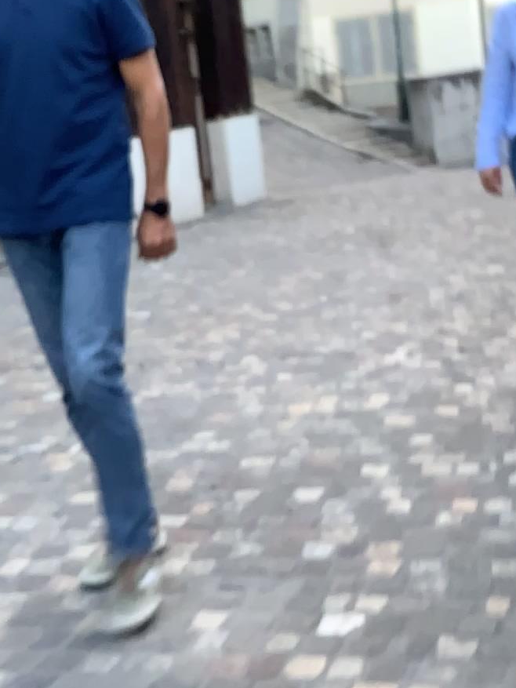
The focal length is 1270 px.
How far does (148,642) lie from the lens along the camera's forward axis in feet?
9.41

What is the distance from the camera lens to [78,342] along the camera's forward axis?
315cm

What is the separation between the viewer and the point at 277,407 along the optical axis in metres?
4.69

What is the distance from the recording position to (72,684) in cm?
272

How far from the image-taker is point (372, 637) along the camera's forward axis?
9.09 ft

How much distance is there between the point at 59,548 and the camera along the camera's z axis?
3.51m

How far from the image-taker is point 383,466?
3.89 meters
